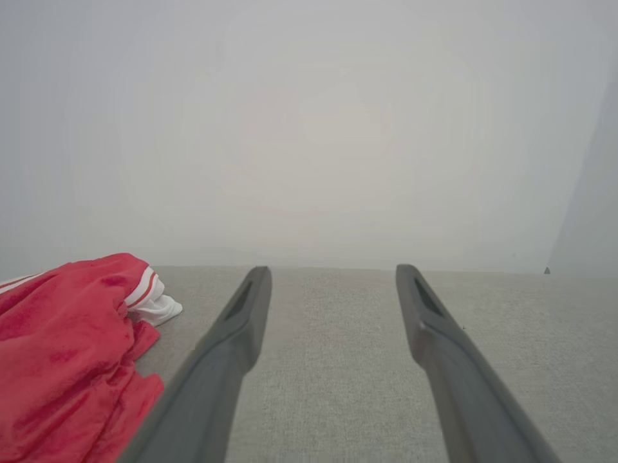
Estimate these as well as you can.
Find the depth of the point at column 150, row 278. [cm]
33.8 cm

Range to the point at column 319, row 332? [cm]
32.1 cm

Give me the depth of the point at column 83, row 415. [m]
0.224 m

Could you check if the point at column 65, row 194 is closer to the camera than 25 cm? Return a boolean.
false

